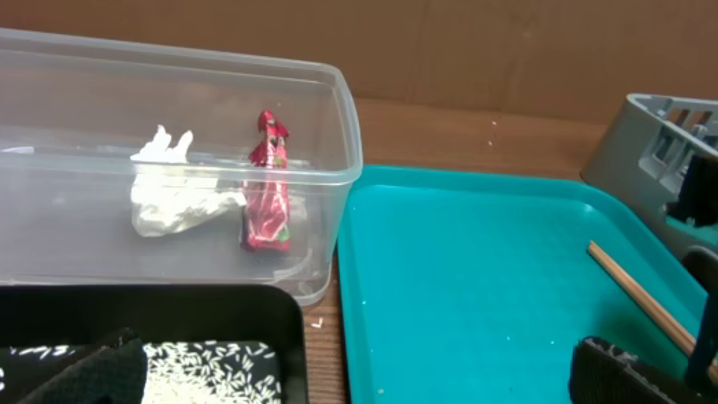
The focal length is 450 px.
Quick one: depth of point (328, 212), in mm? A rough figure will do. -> 266 millimeters.
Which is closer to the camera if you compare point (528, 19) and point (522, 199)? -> Point (522, 199).
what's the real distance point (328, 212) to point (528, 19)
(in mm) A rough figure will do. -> 462 millimeters.
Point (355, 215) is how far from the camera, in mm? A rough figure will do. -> 393 millimeters.
